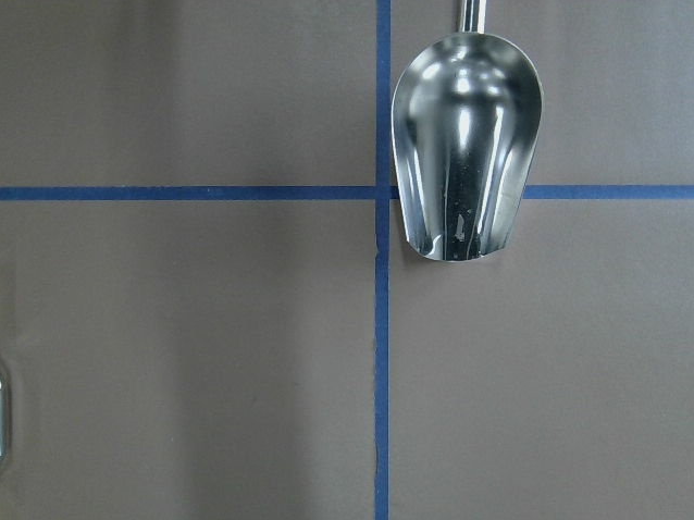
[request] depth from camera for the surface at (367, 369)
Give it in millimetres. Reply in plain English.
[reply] About 364 mm from the camera.
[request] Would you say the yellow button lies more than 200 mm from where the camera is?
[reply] I don't see a yellow button.
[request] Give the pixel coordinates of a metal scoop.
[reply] (466, 146)
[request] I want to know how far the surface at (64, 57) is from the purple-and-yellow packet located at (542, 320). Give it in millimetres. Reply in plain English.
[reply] This photo doesn't show any purple-and-yellow packet.
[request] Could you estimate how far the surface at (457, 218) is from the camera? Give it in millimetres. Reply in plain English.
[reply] It's about 341 mm away.
